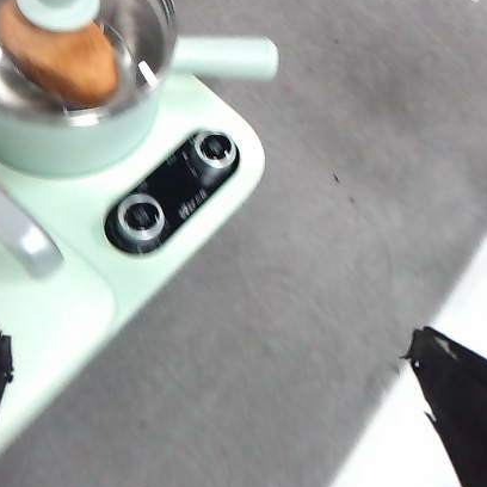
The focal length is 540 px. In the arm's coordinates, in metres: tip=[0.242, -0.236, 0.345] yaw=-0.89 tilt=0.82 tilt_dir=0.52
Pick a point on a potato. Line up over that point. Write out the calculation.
Potato: at (59, 53)
Spot straight below the gripper: (145, 437)
Gap right in the picture ≈ -0.073 m
Gap up in the picture ≈ 0.216 m
Picture right, in the arm's axes = (cos(yaw), sin(yaw)) = (cos(-0.89), sin(-0.89)) = (0.629, -0.777)
Picture up, in the arm's axes = (-sin(yaw), cos(yaw)) = (0.777, 0.629)
Move = gap right × picture right + gap up × picture up = -0.073 × (0.629, -0.777) + 0.216 × (0.777, 0.629) = (0.122, 0.193) m
Target = tip + move = (0.242, -0.236) + (0.122, 0.193) = (0.364, -0.043) m
Distance to move = √(0.122² + 0.193²) = 0.228 m
Lined up before the move (within 0.02 m)? 0.228 ≥ 0.02, so no
